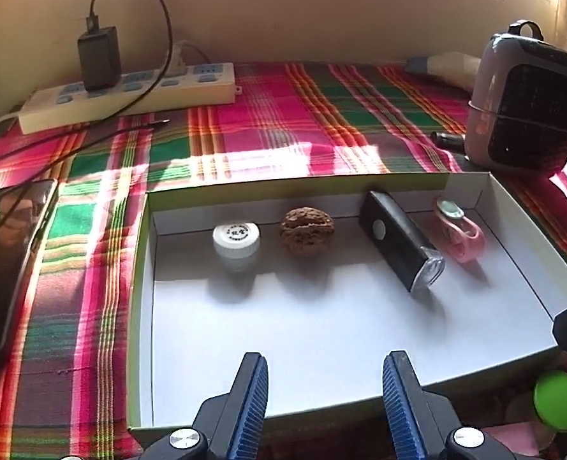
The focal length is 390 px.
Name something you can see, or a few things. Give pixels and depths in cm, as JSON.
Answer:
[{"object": "shallow white cardboard tray", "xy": [529, 237], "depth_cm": 22.6}]

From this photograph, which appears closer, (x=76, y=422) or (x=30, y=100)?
(x=76, y=422)

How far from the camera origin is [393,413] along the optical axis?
0.095 metres

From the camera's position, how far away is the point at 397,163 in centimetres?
33.6

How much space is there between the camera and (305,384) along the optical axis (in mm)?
177

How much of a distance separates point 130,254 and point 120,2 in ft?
1.251

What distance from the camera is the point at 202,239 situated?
248 millimetres

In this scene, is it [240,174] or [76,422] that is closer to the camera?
[76,422]

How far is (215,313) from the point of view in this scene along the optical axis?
20.6 centimetres

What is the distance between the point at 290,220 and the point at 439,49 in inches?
19.25

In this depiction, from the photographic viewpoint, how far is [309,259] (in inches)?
9.37

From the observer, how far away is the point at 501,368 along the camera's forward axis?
0.482ft

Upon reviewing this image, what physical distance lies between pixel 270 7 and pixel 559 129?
0.390 m

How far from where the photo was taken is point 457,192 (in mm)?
271

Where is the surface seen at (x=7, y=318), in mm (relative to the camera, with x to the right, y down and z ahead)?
(-162, 46, 184)

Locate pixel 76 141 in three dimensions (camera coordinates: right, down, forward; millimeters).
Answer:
(-214, -94, 358)

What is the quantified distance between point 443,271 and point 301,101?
0.271 meters

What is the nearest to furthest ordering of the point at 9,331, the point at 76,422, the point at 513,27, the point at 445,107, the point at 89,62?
the point at 76,422 < the point at 9,331 < the point at 513,27 < the point at 89,62 < the point at 445,107
